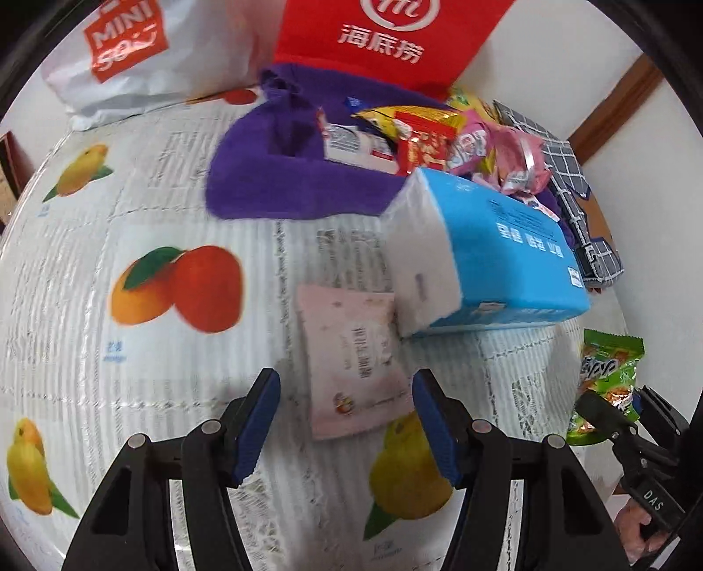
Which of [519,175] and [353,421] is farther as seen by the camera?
[519,175]

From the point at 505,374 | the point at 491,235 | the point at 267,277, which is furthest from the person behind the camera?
the point at 505,374

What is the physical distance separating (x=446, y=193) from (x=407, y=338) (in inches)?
3.30

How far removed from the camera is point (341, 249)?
0.537ft

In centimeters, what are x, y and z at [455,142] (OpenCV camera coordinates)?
(10.0, -15.0, 20.2)

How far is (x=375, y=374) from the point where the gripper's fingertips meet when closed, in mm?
17

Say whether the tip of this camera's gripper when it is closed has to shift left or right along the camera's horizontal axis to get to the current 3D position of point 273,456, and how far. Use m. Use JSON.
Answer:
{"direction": "left", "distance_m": 0.034}

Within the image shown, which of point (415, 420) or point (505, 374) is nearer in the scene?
point (415, 420)

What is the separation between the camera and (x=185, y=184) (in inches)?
5.89

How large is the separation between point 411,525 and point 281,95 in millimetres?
279

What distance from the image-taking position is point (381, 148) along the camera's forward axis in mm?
187

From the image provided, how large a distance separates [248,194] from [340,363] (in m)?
0.108

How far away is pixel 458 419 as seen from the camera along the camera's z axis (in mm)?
78

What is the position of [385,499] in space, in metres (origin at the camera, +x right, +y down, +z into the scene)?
(0.020, 0.097, 0.109)

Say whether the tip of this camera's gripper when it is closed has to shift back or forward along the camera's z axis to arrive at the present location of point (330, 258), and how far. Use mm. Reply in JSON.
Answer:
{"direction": "forward", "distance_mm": 28}

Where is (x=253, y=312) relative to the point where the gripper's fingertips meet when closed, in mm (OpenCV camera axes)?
(-47, -31, 2)

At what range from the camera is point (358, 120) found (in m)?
0.195

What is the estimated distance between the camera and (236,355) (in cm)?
12.2

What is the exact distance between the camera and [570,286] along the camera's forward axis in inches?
5.54

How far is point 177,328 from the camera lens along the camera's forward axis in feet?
0.384

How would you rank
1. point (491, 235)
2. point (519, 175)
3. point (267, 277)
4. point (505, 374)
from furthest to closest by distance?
point (519, 175)
point (505, 374)
point (267, 277)
point (491, 235)

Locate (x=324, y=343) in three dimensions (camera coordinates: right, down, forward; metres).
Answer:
(-0.010, 0.018, 0.126)

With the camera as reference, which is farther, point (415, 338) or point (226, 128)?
point (226, 128)

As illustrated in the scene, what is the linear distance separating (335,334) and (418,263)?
0.056 m

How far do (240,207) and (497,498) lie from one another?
17.5cm

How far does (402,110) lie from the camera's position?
0.175 metres

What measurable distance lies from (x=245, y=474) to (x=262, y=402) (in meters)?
0.029
